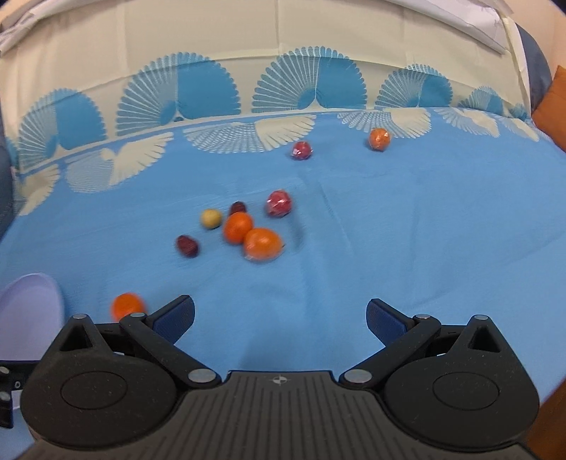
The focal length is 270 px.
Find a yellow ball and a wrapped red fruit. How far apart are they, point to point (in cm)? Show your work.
Yellow ball: pixel (211, 218), depth ≈ 31.5 cm
Wrapped red fruit: pixel (278, 202), depth ≈ 32.1 cm
Offset across the image ≈ 8.4 cm
Depth offset = 32.1 − 31.5 = 0.6 cm
Straight-line distance = √(offset across the image² + depth offset²) = √(8.4² + 0.6²) = 8.4 cm
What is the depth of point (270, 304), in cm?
24.7
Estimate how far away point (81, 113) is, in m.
0.408
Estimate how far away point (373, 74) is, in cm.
52.0
